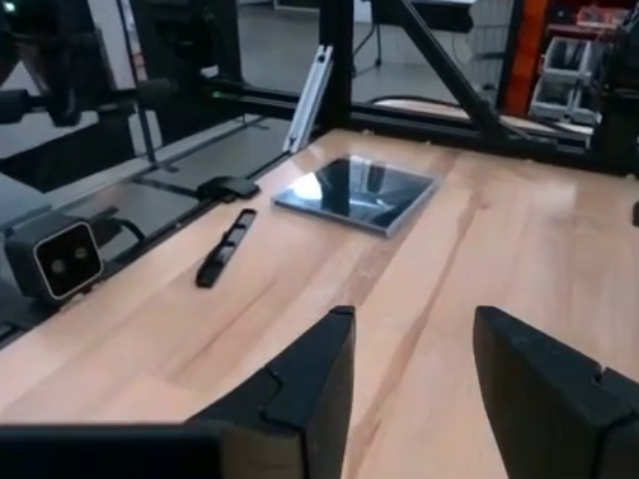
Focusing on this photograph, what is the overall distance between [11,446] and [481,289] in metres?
0.35

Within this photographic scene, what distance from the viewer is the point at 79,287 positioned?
1.168ft

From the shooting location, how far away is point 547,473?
0.07 m

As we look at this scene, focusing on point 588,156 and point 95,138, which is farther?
point 95,138

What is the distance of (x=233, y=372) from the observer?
0.975 feet

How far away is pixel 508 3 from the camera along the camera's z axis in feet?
6.96

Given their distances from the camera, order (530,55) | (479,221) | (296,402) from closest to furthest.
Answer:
(296,402)
(479,221)
(530,55)

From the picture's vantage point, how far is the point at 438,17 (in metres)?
3.47

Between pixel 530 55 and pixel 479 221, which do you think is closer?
pixel 479 221

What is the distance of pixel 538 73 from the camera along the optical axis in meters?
2.03

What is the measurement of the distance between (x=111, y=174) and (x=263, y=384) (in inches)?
100.53

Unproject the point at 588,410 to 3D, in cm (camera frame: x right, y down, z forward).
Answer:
(3.4, 2.2, 6.0)

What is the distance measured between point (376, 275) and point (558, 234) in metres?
0.18

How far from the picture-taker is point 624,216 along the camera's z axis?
1.492 ft

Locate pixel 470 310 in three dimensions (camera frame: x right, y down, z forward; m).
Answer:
(0.108, 0.050, 0.341)

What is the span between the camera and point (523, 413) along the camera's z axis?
78mm

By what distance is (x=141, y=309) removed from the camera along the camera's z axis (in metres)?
0.35

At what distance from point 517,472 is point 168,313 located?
298 mm

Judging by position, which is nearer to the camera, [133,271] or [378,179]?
[133,271]

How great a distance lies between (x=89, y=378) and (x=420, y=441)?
7.58 inches

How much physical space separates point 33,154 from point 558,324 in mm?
2195

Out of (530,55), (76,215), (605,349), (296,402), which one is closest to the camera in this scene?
(296,402)

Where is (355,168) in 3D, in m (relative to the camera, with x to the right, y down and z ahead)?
(0.042, -0.079, 0.552)
